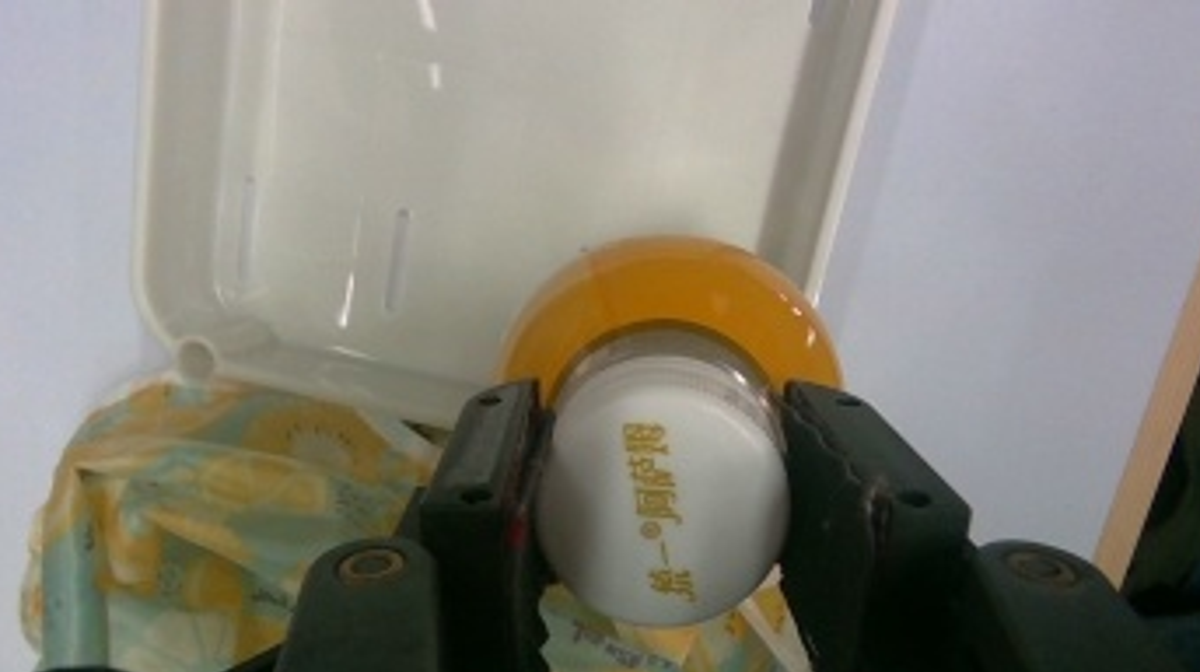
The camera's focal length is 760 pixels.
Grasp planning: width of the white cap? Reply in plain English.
The white cap has a width of 30 millimetres.
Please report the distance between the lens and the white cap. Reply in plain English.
Relative to the camera, the white cap sits at a depth of 92 millimetres.
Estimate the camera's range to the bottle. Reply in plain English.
The bottle sits 115 millimetres from the camera.
